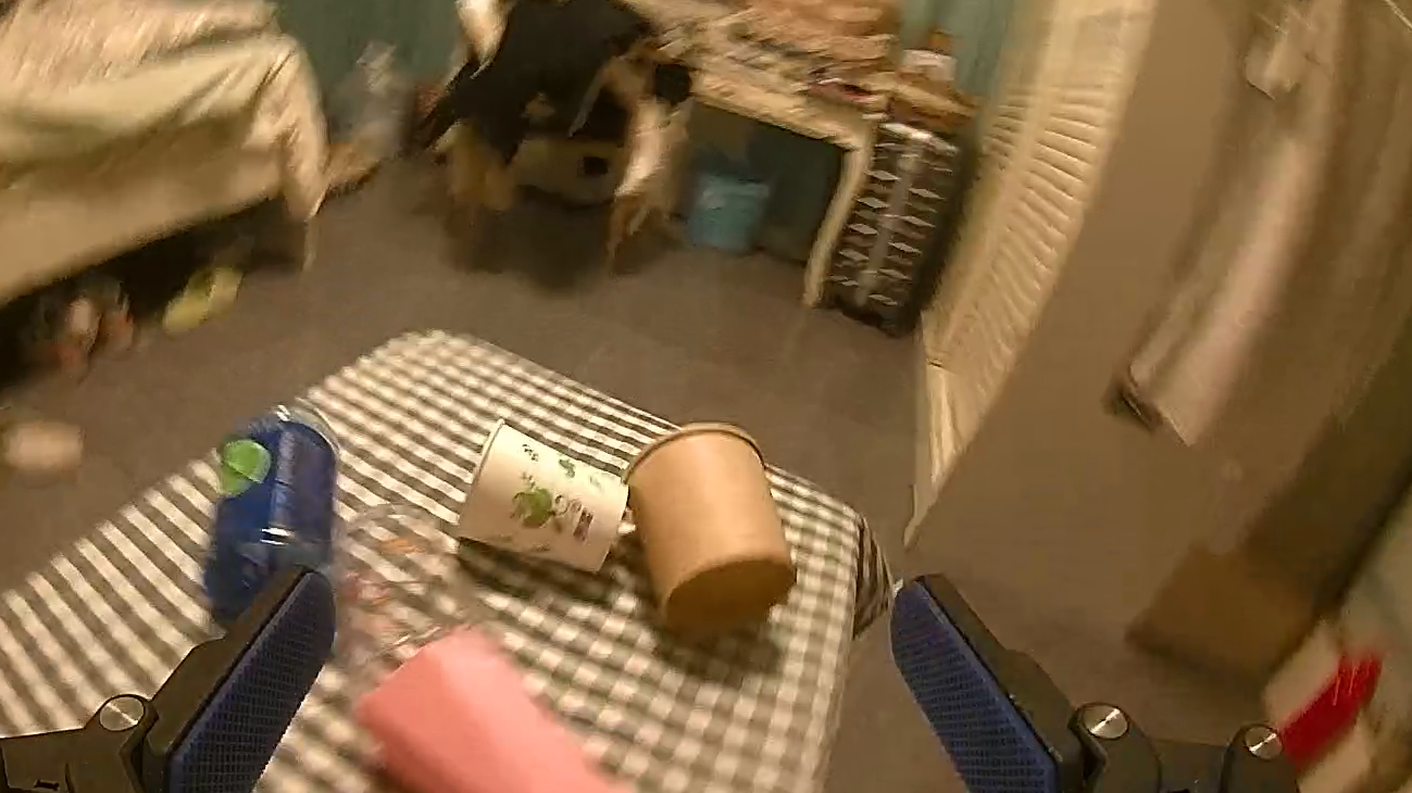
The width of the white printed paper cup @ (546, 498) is 82 millimetres.
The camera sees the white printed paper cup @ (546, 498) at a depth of 349 millimetres.
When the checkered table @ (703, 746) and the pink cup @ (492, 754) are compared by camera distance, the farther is the checkered table.
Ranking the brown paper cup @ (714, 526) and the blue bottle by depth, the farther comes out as the brown paper cup.
